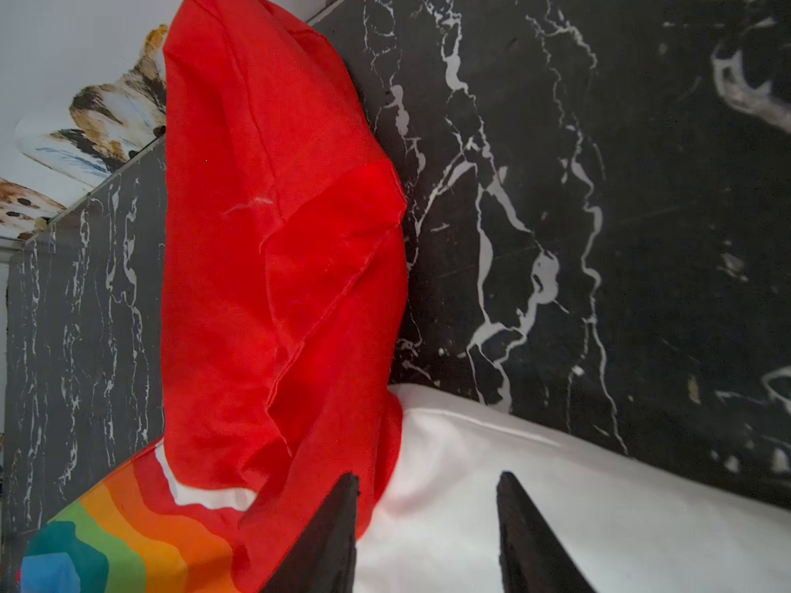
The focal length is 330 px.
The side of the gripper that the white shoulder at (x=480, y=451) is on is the right.
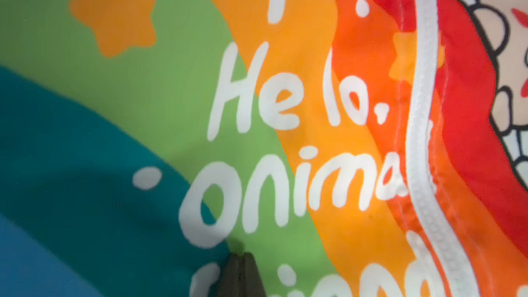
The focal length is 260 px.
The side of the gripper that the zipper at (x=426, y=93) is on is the right.
